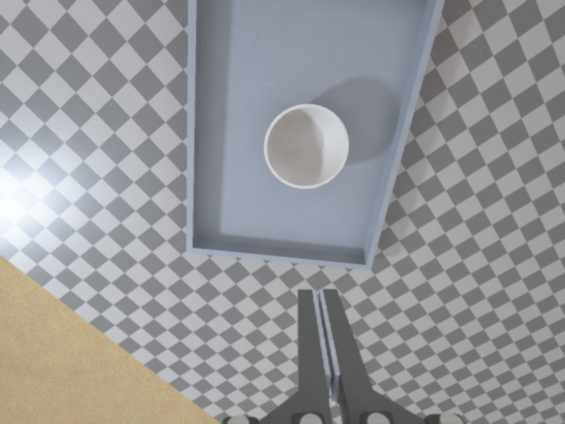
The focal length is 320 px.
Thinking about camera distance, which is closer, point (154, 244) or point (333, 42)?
point (333, 42)

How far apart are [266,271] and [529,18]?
40.9cm

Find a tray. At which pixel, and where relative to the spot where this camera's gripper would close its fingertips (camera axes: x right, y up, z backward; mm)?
(282, 72), offset (-13, 181, -225)

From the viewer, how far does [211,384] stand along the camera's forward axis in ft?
1.746

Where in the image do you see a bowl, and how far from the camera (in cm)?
(306,146), 37.1 cm

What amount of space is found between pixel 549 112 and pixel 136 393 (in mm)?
2225

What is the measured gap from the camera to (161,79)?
34.6cm

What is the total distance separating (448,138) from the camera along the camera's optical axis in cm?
37.7

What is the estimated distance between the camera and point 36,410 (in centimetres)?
191.5

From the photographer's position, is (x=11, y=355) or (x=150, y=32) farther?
(x=11, y=355)

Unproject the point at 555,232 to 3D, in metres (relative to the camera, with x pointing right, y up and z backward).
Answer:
(0.363, -0.028, -0.429)

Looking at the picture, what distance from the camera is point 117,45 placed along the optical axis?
1.093ft

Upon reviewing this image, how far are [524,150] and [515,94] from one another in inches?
2.76

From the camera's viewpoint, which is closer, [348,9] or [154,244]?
[348,9]

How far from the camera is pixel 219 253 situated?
15.87 inches

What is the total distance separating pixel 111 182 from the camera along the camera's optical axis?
391 millimetres

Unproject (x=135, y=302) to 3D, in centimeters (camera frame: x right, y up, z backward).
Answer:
(-21.1, -13.0, -46.3)

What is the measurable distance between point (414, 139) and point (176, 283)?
0.362 metres

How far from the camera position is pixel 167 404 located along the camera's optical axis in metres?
1.912
